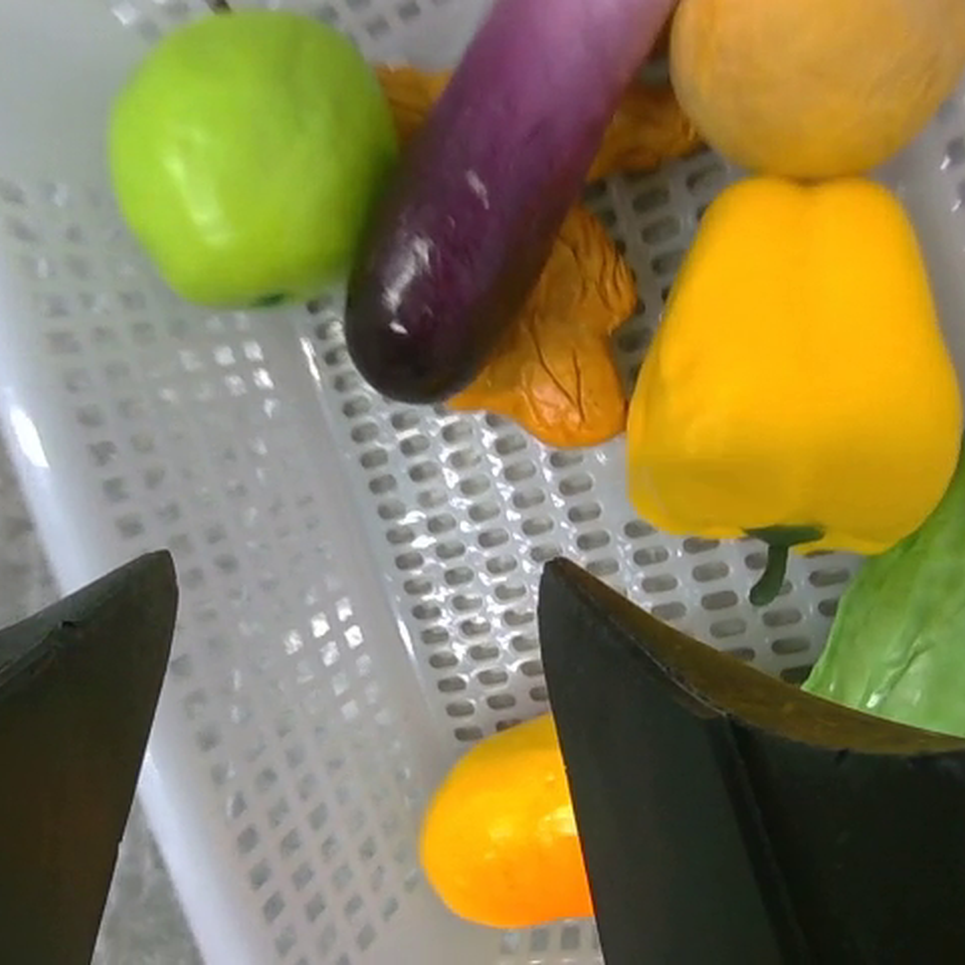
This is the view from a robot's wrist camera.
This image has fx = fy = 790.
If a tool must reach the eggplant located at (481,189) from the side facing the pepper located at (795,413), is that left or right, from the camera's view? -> right
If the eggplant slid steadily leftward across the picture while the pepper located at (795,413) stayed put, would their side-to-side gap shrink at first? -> no
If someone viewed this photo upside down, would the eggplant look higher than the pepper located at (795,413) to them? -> no
